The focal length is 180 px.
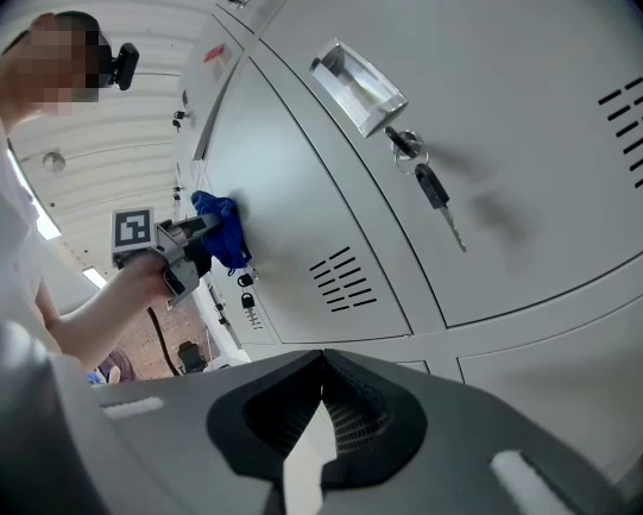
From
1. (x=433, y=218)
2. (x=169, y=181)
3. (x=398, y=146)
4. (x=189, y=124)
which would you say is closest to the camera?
(x=398, y=146)

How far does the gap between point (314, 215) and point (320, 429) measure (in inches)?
20.63

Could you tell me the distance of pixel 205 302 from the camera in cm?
331.3

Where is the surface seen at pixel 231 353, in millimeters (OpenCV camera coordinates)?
(-1937, 2045, 3315)

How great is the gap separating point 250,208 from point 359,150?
7.45 inches

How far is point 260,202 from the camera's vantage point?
236mm

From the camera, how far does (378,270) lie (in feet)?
0.50

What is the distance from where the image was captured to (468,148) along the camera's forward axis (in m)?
0.08

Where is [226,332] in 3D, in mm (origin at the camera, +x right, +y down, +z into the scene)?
(-2016, 1573, 3368)

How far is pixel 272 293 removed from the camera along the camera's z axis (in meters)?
0.29

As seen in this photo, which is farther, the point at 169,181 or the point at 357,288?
the point at 169,181

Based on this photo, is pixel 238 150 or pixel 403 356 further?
pixel 238 150

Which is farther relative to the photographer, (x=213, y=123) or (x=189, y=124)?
(x=189, y=124)

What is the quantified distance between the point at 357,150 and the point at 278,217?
0.12 meters

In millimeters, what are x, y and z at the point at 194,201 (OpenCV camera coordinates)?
(-229, -102, 279)

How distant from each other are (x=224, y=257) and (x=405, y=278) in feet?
0.99

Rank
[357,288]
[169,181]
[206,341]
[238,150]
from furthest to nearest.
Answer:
[206,341]
[169,181]
[238,150]
[357,288]

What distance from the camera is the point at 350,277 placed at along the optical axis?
17.4 cm

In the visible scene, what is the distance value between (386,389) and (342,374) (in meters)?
0.02

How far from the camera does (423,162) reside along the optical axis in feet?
0.34

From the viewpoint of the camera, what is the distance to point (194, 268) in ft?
0.83

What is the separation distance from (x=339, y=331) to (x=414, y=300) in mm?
105

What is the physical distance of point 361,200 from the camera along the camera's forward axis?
5.65 inches
